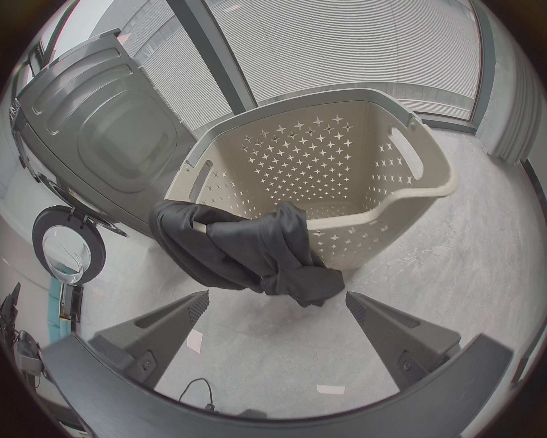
Under 0.5 meters from the camera, the spot at (x=299, y=110)?
=> Yep.
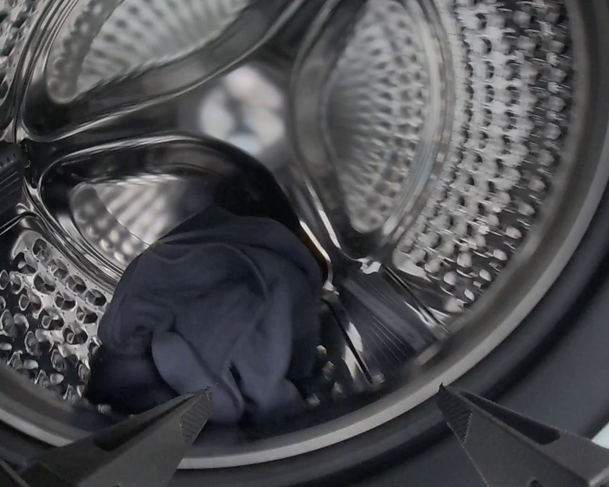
Under 0.19 meters from the camera, the dark garment at (x=210, y=323)?
=> Yep.
